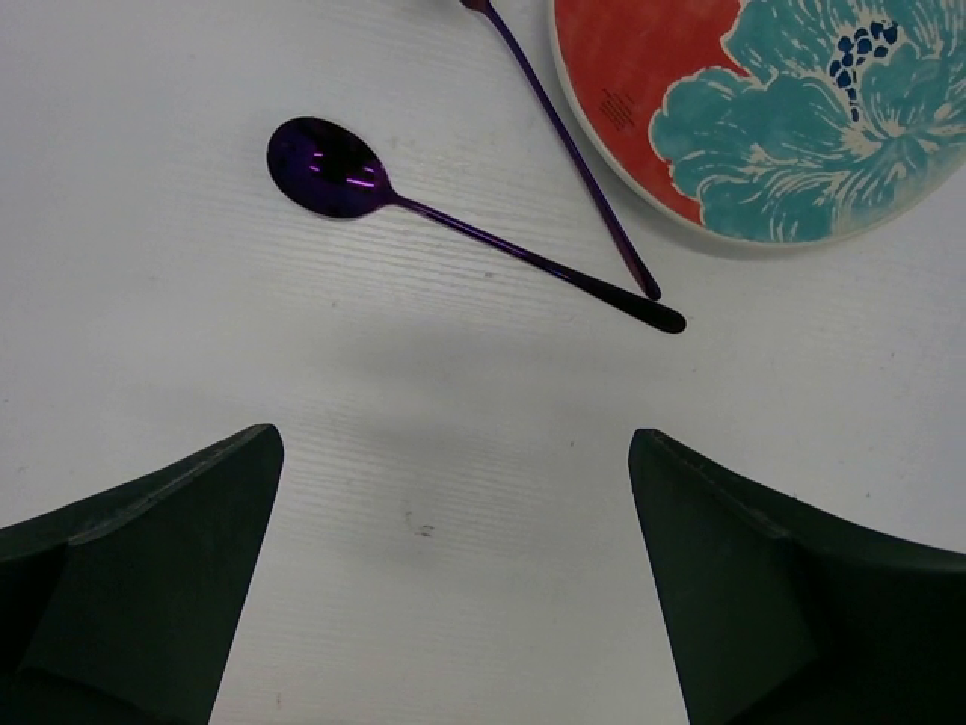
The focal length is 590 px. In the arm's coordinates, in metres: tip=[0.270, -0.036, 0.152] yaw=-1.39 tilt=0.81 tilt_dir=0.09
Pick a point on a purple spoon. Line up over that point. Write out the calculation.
Purple spoon: pixel (323, 166)
Spot straight below the gripper: (438, 385)
Error right in the picture ≈ -0.049 m
Error up in the picture ≈ 0.096 m
Picture right, in the arm's axes = (cos(yaw), sin(yaw)) = (cos(-1.39), sin(-1.39)) = (0.180, -0.984)
Picture up, in the arm's axes = (-sin(yaw), cos(yaw)) = (0.984, 0.180)
Move = error right · picture right + error up · picture up = -0.049 · (0.180, -0.984) + 0.096 · (0.984, 0.180) = (0.086, 0.065) m
New position = tip + move = (0.270, -0.036) + (0.086, 0.065) = (0.356, 0.029) m
Length of the move = √(0.086² + 0.065²) = 0.108 m
Lined up to begin with (within 0.02 m)? 0.108 ≥ 0.02, so no
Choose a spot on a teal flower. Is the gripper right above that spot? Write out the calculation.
Teal flower: pixel (839, 129)
Spot straight below the gripper: (438, 385)
Error right in the picture ≈ 0.187 m
Error up in the picture ≈ 0.121 m
Picture right, in the arm's axes = (cos(yaw), sin(yaw)) = (cos(-1.39), sin(-1.39)) = (0.180, -0.984)
Picture up, in the arm's axes = (-sin(yaw), cos(yaw)) = (0.984, 0.180)
Move = error right · picture right + error up · picture up = 0.187 · (0.180, -0.984) + 0.121 · (0.984, 0.180) = (0.153, -0.162) m
New position = tip + move = (0.270, -0.036) + (0.153, -0.162) = (0.423, -0.198) m
Length of the move = √(0.153² + (-0.162)²) = 0.223 m
Lined up (within 0.02 m)? 0.223 ≥ 0.02, so no
